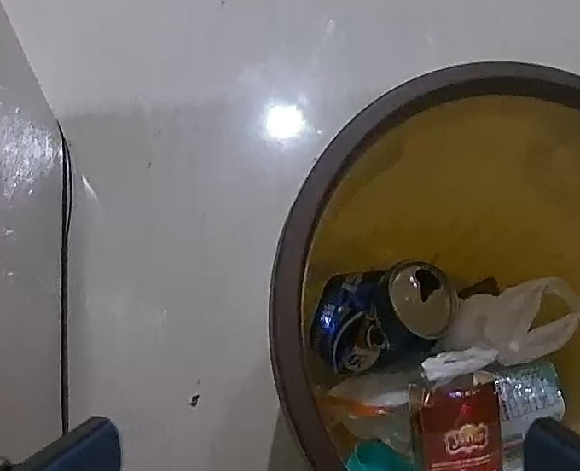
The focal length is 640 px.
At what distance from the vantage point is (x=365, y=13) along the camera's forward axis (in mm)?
610

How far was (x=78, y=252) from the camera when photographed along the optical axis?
511 millimetres

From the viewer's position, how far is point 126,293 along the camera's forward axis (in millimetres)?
504

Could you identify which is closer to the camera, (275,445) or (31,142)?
(31,142)

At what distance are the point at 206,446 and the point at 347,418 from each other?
0.120 m

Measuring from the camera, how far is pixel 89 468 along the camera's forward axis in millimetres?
122

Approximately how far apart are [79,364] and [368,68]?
0.371 m

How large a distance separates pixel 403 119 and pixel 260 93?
1.012 feet

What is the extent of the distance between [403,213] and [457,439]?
14.4 cm

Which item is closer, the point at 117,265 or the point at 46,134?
the point at 46,134

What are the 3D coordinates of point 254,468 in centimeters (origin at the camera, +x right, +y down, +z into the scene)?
(-2.9, 18.0, 46.9)

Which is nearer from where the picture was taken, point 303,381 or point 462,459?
point 303,381

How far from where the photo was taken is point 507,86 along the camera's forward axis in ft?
0.960

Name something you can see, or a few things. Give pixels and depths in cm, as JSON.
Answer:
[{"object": "dented blue drink can", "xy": [366, 320], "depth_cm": 41.8}, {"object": "silvery printed wrapper", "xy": [531, 392], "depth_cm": 39.6}, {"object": "red carton", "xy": [457, 447], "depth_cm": 37.1}, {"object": "teal cap", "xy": [379, 469], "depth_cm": 41.0}, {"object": "crumpled white plastic bag", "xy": [527, 311], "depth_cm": 39.6}]

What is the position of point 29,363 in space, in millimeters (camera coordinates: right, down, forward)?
(-159, 76, 359)

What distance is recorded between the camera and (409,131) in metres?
0.302

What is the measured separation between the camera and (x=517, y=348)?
39.2cm

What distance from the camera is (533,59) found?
61.4 cm
